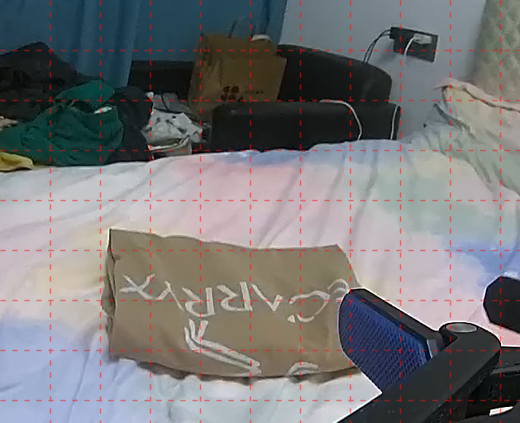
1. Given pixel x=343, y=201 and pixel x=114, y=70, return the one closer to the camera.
Comparing how far pixel x=343, y=201 and pixel x=114, y=70 are from the camera, the nearer is pixel x=343, y=201.
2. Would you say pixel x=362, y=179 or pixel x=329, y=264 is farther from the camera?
Comparing how far pixel x=362, y=179 and pixel x=329, y=264 are from the camera, the farther is pixel x=362, y=179.
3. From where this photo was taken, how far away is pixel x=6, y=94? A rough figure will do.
Pixel x=6, y=94 is at a depth of 1341 millimeters.
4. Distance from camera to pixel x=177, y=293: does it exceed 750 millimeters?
nope
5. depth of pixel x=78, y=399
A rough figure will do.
The camera sees pixel x=78, y=399 at a depth of 424 millimeters.
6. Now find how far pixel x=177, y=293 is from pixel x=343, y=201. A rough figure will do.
The estimated distance from pixel x=177, y=293 to pixel x=343, y=201 is 425 millimeters.
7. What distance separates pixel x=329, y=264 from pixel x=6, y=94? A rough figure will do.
A straight line from pixel x=329, y=264 to pixel x=6, y=94 would be 1058 millimeters long.
